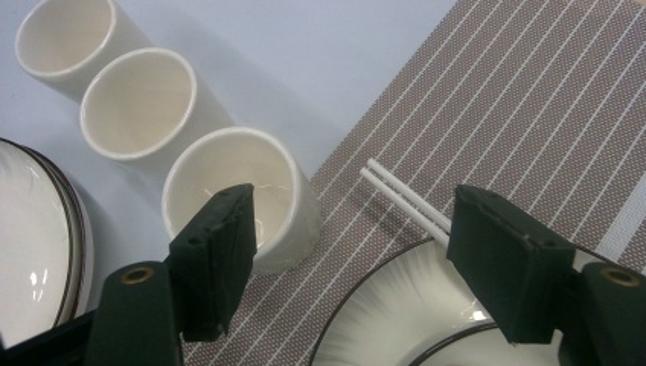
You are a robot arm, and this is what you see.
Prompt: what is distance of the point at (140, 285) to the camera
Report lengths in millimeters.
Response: about 62 millimeters

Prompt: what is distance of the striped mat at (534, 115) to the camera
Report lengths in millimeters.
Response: about 205 millimeters

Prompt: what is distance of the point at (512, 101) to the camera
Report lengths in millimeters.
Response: about 209 millimeters

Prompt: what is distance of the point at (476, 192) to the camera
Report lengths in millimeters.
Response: about 91 millimeters

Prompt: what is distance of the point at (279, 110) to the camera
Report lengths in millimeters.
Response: about 229 millimeters

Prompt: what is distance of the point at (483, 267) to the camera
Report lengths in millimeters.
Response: about 84 millimeters

